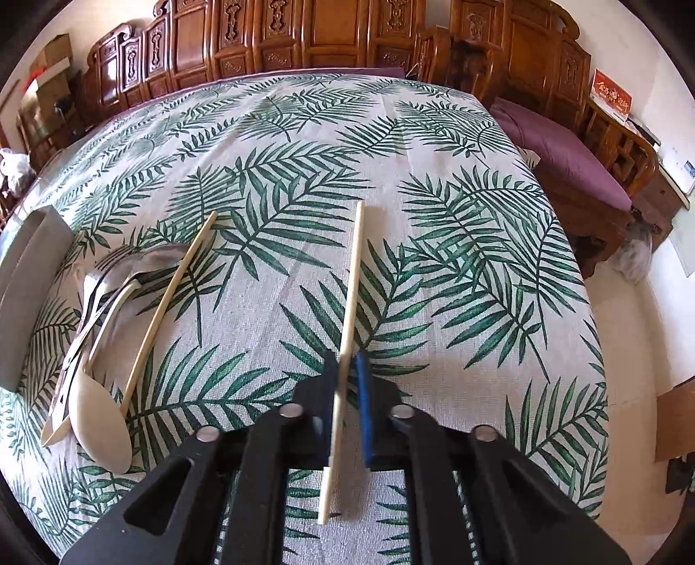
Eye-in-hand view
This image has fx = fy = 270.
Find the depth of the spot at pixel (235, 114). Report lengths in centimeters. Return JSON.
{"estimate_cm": 29.0}
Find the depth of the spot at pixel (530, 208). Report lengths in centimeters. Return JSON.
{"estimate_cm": 19.9}
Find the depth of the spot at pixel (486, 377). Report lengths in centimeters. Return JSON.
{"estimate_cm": 12.5}
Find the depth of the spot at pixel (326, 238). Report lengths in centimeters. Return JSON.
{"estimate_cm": 17.0}
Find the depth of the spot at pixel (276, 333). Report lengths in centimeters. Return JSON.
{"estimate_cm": 13.7}
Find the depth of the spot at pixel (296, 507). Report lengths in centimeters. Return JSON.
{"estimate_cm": 9.3}
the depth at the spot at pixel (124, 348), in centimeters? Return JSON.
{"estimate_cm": 12.7}
